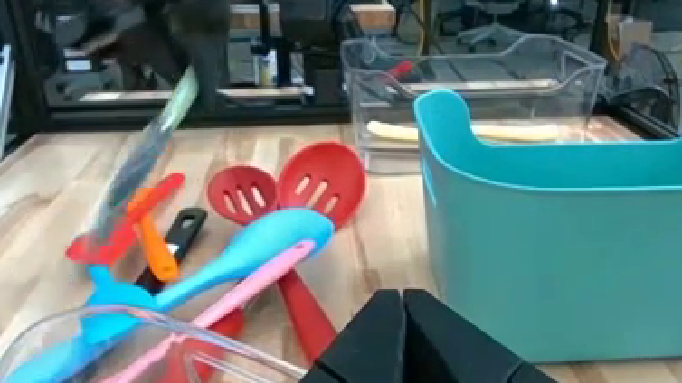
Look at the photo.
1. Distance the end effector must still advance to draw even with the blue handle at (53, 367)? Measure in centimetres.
17 centimetres
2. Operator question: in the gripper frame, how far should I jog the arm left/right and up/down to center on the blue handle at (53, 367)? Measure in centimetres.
left: 17 centimetres; down: 13 centimetres
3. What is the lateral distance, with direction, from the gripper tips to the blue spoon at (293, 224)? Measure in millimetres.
left: 54 millimetres
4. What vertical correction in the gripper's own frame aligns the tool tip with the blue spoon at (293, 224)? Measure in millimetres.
down: 89 millimetres
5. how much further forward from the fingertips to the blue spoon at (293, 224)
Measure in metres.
0.28 metres
